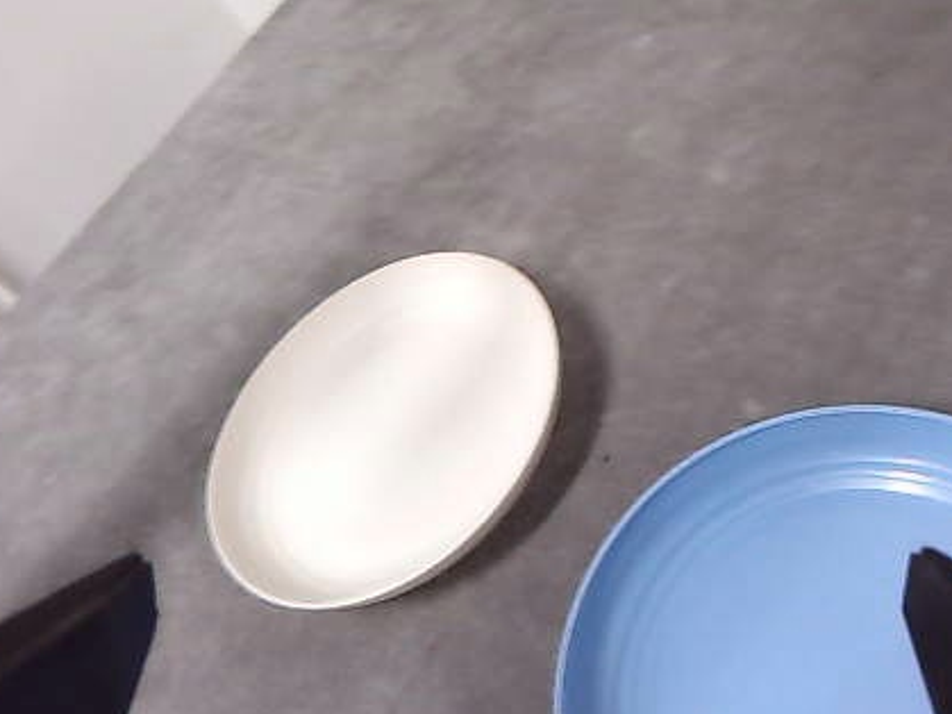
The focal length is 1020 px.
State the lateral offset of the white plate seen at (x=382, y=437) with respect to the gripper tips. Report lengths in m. 0.074 left
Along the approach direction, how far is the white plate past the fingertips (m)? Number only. 0.358
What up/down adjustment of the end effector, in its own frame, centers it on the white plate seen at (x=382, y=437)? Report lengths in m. 0.161 down
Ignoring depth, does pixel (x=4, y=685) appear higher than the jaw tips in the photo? no
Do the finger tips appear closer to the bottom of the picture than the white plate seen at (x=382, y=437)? yes
